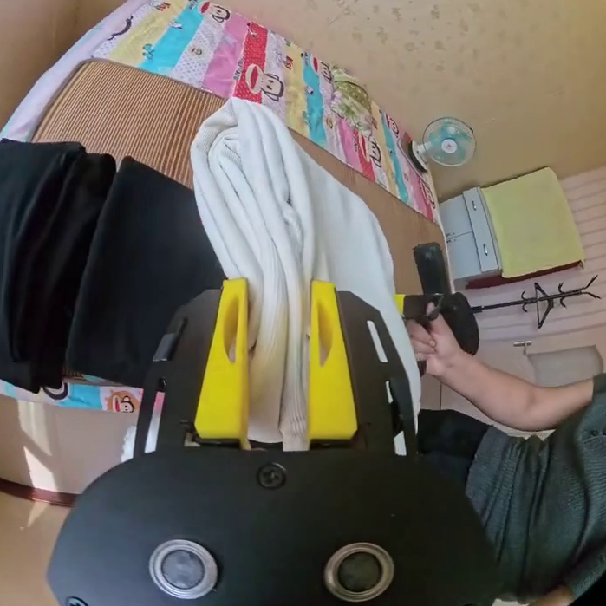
<question>The surface at (407, 260) — depth (centimeters)? Just the number.</question>
<answer>103.9</answer>
<question>Which has the lower depth value, the surface at (153, 102) or the surface at (111, 121)?</question>
<answer>surface at (111, 121)</answer>
<question>Straight-line distance, the surface at (394, 153) to the surface at (153, 102) (centimeters)? Just the number.</question>
<answer>126.4</answer>
